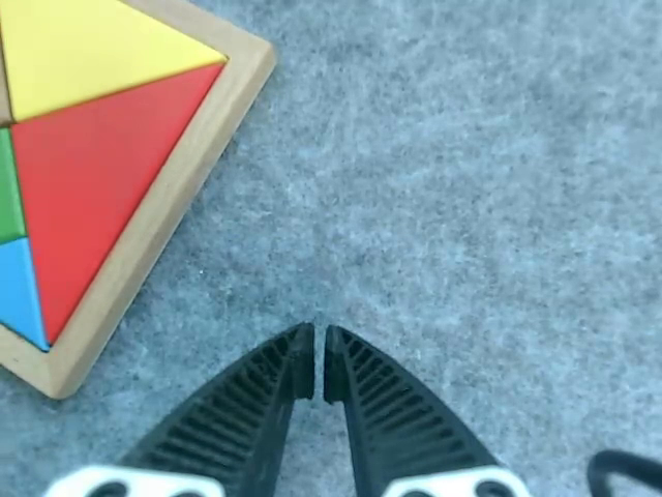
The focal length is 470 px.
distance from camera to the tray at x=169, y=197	13.9 cm.
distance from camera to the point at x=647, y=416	12.9 cm.
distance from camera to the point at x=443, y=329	13.6 cm.
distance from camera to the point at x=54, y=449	13.8 cm.
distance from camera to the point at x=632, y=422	12.9 cm.
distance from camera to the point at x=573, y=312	13.4 cm.
